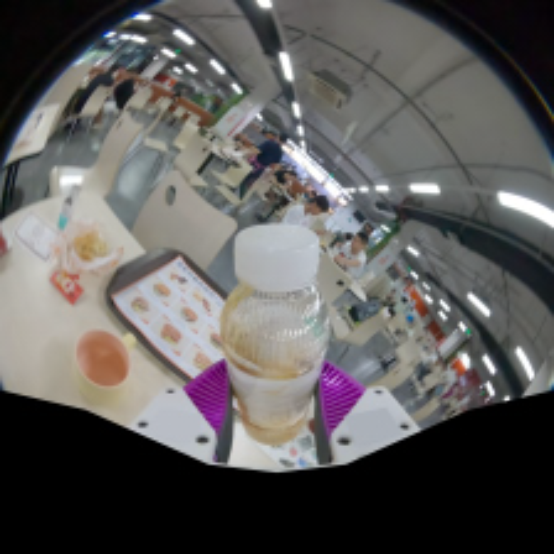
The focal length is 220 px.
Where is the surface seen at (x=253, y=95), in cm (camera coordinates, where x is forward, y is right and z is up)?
(516.6, -78.5, 596.6)

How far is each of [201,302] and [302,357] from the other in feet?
1.520

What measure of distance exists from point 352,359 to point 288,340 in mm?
3408

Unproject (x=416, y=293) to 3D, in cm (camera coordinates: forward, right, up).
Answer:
(678.1, 515.3, -62.0)

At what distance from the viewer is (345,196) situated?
731.1 cm

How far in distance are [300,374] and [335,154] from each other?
8253 mm

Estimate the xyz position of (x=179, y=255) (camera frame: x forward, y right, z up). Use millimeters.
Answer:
(562, -275, 57)

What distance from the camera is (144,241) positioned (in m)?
0.706

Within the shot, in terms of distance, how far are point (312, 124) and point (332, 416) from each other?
781.8 centimetres

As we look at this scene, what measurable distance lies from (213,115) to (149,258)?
746.4 cm

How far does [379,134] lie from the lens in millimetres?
3821

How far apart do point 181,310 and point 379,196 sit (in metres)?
8.468

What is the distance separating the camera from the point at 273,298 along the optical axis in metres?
0.090

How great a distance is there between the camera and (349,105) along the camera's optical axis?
352.5 centimetres

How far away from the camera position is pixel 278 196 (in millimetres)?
4644

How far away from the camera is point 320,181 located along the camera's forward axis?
7.184 meters

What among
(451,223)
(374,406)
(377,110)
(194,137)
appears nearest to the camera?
(374,406)

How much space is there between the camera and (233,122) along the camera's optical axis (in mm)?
5646

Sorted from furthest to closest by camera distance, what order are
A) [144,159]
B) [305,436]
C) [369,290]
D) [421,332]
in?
[369,290] > [421,332] > [144,159] > [305,436]

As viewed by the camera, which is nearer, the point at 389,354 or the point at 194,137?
the point at 194,137

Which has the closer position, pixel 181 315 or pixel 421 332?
pixel 181 315

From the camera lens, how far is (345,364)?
9.042 feet

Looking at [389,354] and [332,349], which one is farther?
[389,354]
